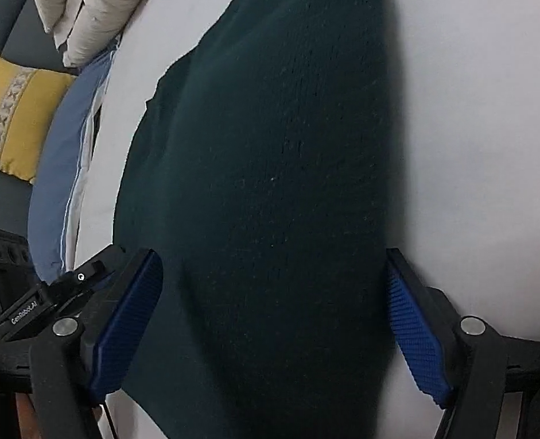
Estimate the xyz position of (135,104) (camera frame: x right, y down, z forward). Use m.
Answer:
(-0.184, -0.151, 0.441)

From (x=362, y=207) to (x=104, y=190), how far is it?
498mm

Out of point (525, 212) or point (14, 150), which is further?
point (14, 150)

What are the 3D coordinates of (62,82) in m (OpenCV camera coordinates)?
(-0.808, -0.498, 1.130)

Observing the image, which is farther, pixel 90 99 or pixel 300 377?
pixel 90 99

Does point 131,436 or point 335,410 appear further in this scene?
point 131,436

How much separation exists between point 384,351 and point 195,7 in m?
0.360

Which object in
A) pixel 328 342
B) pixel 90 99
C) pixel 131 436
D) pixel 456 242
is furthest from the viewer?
pixel 90 99

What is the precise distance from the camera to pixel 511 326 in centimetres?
7.7

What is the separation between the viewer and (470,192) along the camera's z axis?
0.094m

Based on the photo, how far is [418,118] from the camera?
11.1cm

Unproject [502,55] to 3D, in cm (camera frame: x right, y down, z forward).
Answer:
(7.4, -4.8, 8.5)

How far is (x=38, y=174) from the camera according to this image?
3.148 ft

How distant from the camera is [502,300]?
0.265 feet

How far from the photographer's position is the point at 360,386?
0.117 meters

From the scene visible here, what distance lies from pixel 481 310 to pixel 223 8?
287 mm

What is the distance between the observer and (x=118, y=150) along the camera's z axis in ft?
1.587

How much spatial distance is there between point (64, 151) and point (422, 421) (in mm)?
1040

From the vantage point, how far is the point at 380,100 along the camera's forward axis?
12.4cm

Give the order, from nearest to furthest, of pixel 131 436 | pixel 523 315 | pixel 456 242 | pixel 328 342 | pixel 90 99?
pixel 523 315, pixel 456 242, pixel 328 342, pixel 131 436, pixel 90 99

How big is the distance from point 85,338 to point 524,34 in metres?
0.149

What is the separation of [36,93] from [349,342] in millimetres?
1390

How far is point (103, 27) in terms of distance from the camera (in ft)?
2.119
